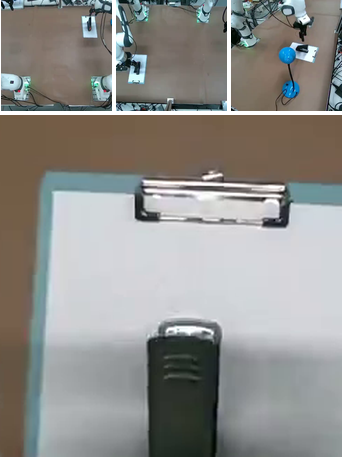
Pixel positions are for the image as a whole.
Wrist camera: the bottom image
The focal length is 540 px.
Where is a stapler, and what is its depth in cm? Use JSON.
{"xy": [184, 435], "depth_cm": 27.1}
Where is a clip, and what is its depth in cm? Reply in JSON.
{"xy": [211, 204], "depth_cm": 33.5}
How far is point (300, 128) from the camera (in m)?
0.337
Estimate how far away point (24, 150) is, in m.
0.346
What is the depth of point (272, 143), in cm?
33.8
